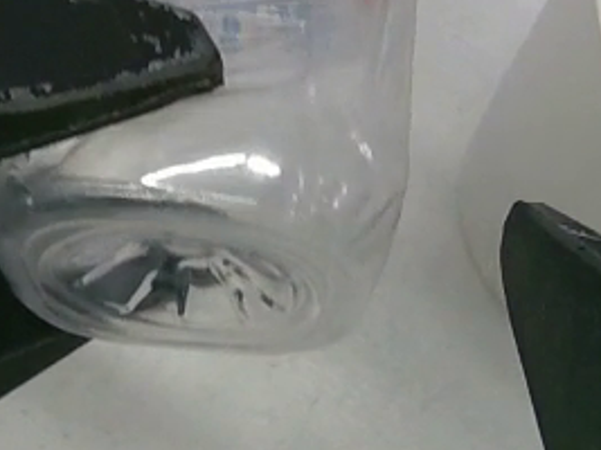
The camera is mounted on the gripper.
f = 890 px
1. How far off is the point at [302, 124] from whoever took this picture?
~5.1in
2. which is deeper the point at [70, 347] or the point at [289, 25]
The point at [70, 347]
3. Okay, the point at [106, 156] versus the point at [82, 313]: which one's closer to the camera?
The point at [106, 156]
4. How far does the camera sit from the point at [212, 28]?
~5.2in
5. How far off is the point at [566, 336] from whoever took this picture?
~5.0in
